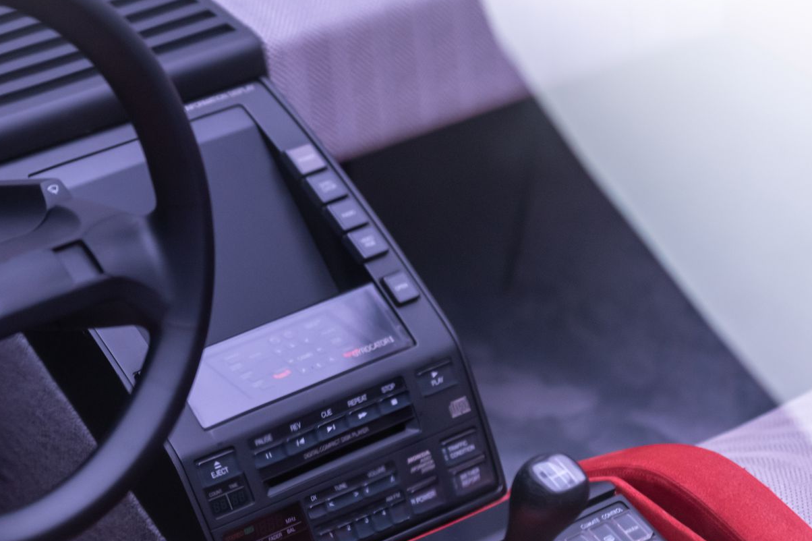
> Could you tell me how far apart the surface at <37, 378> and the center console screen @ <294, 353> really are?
approximately 0.20 m
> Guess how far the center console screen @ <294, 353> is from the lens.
approximately 1.56 m
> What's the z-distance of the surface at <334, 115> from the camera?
approximately 1.74 m
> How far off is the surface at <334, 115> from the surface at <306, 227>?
approximately 0.15 m
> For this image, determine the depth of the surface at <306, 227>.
approximately 1.64 m
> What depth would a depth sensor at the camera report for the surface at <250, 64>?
approximately 1.67 m
